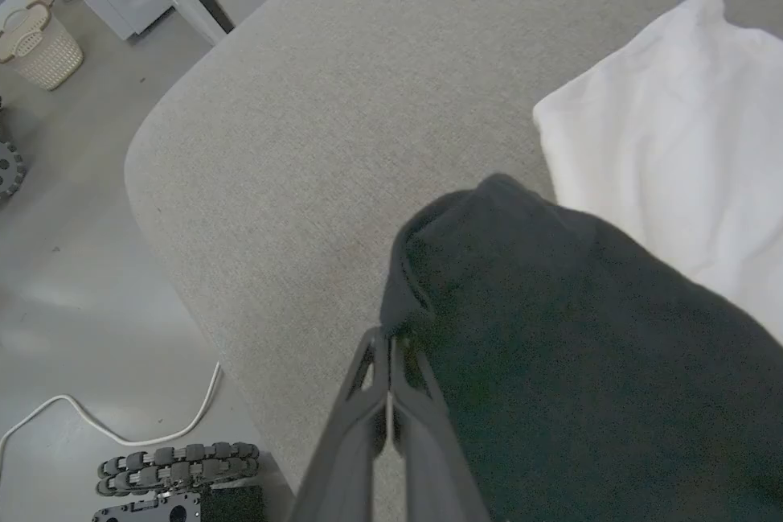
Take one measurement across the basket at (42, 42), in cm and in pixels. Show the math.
Real size: about 17.7 cm
Opposite edges: (11, 68), (63, 26)
Size in pixels = sqrt((63 - 11)^2 + (68 - 26)^2) = 67 px
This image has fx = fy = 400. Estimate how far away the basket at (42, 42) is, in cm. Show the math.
Depth = focal length * real size / size in pixels = 400 * 17.7 / 67 = 105.7 cm
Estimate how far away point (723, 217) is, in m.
0.198
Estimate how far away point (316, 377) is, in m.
0.248
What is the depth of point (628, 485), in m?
0.173
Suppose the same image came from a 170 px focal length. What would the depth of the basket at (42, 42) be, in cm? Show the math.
Depth = focal length * real size / size in pixels = 170 * 17.7 / 67 = 44.9 cm
